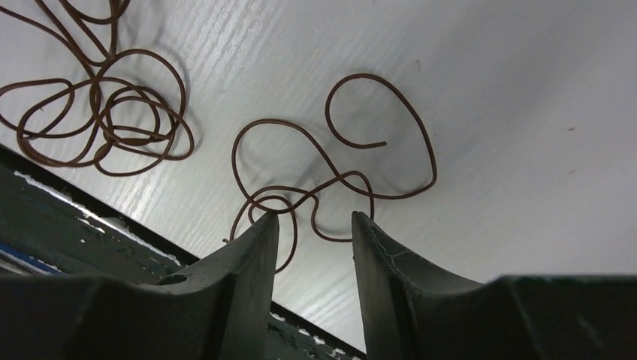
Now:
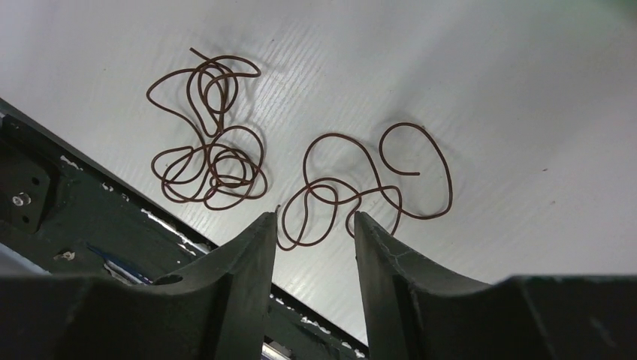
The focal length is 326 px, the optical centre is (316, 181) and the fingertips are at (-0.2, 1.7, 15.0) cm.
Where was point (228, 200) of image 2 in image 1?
[140, 161]
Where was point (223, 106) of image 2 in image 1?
[113, 12]
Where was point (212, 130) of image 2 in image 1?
[97, 53]
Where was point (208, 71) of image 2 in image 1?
out of view
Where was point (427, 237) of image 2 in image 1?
[407, 218]
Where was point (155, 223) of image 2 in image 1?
[39, 191]
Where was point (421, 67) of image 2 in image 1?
out of view
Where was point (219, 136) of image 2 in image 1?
[111, 65]
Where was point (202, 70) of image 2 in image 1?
out of view
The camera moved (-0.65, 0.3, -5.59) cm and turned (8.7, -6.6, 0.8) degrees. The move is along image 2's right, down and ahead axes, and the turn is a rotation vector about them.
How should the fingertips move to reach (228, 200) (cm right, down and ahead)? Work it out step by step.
Match in image 1: (140, 161)
Lens distortion: small
Corrected for the turn = (140, 161) rotated by (-8.7, 6.6, -0.8) degrees = (186, 212)
Disparity in x = 186 - 228 = -42 px
Pixels from centre = 186 - 316 = -130 px
Depth = (focal length × move right - pixels from centre × move ahead) / disparity = (326 × (-0.65) - (-130) × (-5.59)) / (-42) = (-211.9 - 726.7) / (-42) = -938.6 / (-42) = 22.3 cm
Right of the camera = (x - centre x) × depth / focal length = (228 - 316) × 22.3 / 326 = -6.0 cm
Down from the camera = (y - centre y) × depth / focal length = (200 - 181) × 22.3 / 326 = 1.3 cm
Offset = (right, down, depth) - fingertips = (-6.0, 1.3, 22.3) - (-0.2, 1.7, 15.0) = (-5.8, -0.4, 7.3) cm
Would closing now pinch that exact spot? no
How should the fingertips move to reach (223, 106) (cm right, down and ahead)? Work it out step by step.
Match in image 1: (113, 12)
Lens distortion: small
Corrected for the turn = (113, 12) rotated by (-8.7, 6.6, -0.8) degrees = (170, 81)
Disparity in x = 170 - 223 = -53 px
Pixels from centre = 170 - 316 = -146 px
Depth = (focal length × move right - pixels from centre × move ahead) / disparity = (326 × (-0.65) - (-146) × (-5.59)) / (-53) = (-211.9 - 816.14) / (-53) = -1028.04 / (-53) = 19.4 cm
Right of the camera = (x - centre x) × depth / focal length = (223 - 316) × 19.4 / 326 = -5.5 cm
Down from the camera = (y - centre y) × depth / focal length = (106 - 181) × 19.4 / 326 = -4.5 cm
Offset = (right, down, depth) - fingertips = (-5.5, -4.5, 19.4) - (-0.2, 1.7, 15.0) = (-5.3, -6.2, 4.4) cm
Would closing now pinch that exact spot? no
